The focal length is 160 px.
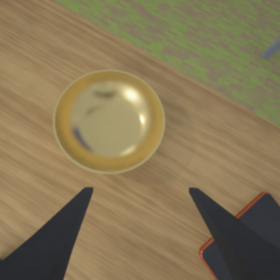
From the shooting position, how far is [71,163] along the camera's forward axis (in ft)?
0.820

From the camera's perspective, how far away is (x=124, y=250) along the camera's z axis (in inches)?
9.08

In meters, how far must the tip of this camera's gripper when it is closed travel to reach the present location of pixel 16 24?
0.380

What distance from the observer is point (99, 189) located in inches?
9.69

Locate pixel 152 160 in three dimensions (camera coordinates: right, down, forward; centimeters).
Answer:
(2.0, 3.3, 26.9)

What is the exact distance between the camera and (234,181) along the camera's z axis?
279 mm

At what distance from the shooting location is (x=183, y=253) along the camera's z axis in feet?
0.789

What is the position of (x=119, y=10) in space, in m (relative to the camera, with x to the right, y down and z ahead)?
(-0.185, -1.128, 1.428)

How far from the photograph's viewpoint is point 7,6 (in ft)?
1.001

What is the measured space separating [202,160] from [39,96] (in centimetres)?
29.6

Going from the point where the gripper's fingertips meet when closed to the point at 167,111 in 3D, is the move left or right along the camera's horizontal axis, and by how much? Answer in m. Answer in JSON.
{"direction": "right", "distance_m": 0.047}

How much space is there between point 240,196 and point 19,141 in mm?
362

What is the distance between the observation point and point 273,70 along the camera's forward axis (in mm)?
1478

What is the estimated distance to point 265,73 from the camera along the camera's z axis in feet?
4.791

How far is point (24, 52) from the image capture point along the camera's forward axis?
28.6cm

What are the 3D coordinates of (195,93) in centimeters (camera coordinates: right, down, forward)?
(10.3, -8.7, 31.2)

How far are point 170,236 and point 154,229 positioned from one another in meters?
0.027

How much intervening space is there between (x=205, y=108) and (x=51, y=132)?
0.885 feet

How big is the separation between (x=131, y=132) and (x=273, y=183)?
0.253 metres

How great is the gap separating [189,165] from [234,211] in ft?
0.320
